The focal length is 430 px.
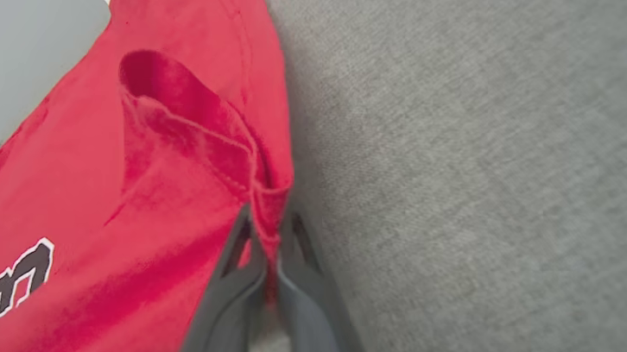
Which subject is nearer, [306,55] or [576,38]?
[576,38]

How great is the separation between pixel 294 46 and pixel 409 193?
0.241 ft

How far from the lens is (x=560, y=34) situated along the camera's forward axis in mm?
106

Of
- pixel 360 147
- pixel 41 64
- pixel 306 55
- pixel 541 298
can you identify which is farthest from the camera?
pixel 41 64

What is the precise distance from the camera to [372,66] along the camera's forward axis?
131mm

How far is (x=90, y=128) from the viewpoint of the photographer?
22.0 cm

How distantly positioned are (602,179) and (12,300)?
22.5 centimetres

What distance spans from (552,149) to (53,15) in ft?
2.272

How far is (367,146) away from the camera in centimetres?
12.1

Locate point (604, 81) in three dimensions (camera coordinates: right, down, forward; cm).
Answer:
(6.3, -2.1, 9.8)

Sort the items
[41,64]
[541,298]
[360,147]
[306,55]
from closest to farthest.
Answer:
[541,298] < [360,147] < [306,55] < [41,64]

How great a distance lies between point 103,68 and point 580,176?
24.3cm

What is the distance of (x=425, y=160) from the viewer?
0.112 meters

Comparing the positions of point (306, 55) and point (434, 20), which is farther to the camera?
point (306, 55)

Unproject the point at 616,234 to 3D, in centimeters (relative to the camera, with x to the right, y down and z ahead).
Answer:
(5.8, 1.1, 8.7)

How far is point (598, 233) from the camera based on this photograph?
3.50 inches

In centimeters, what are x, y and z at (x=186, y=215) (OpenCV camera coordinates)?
(-4.1, 1.2, 13.2)

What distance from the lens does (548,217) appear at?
0.094 metres

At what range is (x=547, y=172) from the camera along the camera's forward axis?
0.097m

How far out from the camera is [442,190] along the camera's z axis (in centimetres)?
10.7

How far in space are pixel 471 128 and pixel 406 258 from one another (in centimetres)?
3.6

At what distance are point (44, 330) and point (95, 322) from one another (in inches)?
0.83

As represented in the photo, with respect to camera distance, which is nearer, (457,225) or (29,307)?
(457,225)
